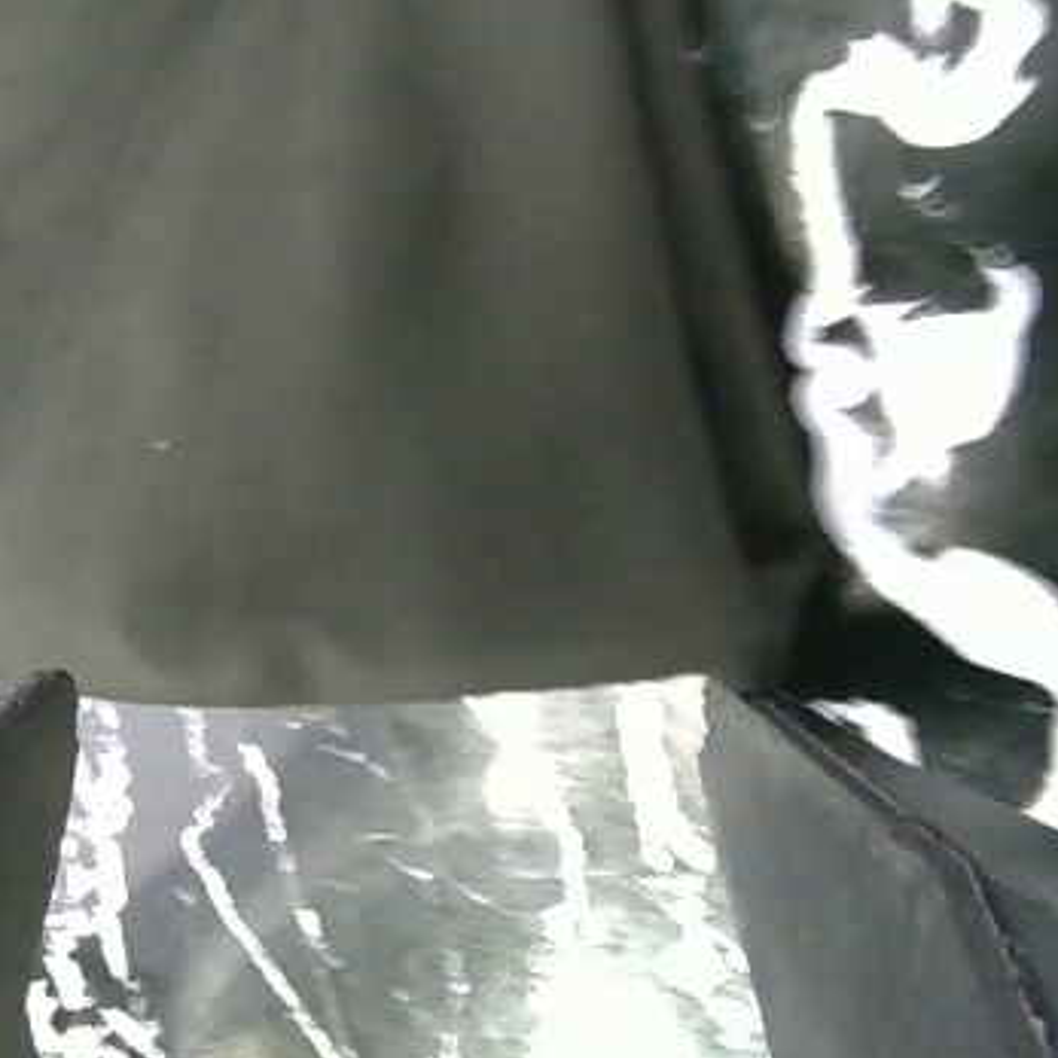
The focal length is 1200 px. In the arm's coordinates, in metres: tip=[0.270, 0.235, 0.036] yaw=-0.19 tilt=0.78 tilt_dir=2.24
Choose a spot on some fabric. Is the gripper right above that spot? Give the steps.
Fabric: at (224, 288)
Spot straight below the gripper: (421, 676)
Error right in the image ≈ -0.030 m
Error up in the image ≈ 0.047 m
Image right, in the arm's axes = (cos(yaw), sin(yaw)) = (cos(-0.19), sin(-0.19)) = (0.982, -0.189)
Image up, in the arm's axes = (-sin(yaw), cos(yaw)) = (0.189, 0.982)
Move = error right × image right + error up × image up = -0.030 × (0.982, -0.189) + 0.047 × (0.189, 0.982) = (-0.021, 0.052) m
Goal = tip + move = (0.270, 0.235) + (-0.021, 0.052) = (0.249, 0.287) m
Length of the move = √((-0.021)² + 0.052²) = 0.056 m
Lined up (within 0.02 m)? 0.056 ≥ 0.02, so no
